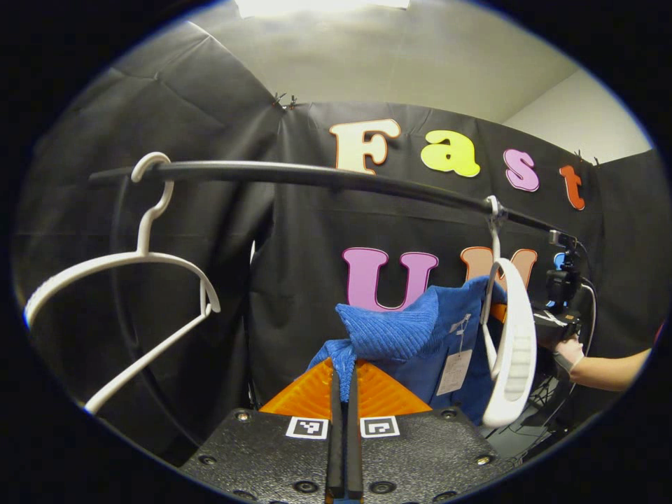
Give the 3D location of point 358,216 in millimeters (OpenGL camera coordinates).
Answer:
(77, 138, -754)

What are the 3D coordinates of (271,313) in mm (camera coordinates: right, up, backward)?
(-244, -259, -786)

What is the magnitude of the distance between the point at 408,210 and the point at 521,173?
0.58 m

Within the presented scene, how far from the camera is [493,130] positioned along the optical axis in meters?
0.67

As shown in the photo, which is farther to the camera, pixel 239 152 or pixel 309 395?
pixel 239 152

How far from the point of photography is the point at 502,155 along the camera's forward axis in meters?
0.65

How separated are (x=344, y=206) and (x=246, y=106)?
564 millimetres

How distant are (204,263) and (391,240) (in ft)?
1.90

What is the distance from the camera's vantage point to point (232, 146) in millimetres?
573

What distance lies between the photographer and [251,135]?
65.2cm

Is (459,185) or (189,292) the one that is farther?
(459,185)

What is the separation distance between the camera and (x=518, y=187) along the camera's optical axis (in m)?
0.64

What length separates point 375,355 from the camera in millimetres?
123

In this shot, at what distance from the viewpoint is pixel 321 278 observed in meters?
0.78

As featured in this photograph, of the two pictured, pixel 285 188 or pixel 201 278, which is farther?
pixel 285 188

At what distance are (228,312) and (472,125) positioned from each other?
4.150 ft

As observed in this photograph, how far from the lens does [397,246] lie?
0.72m
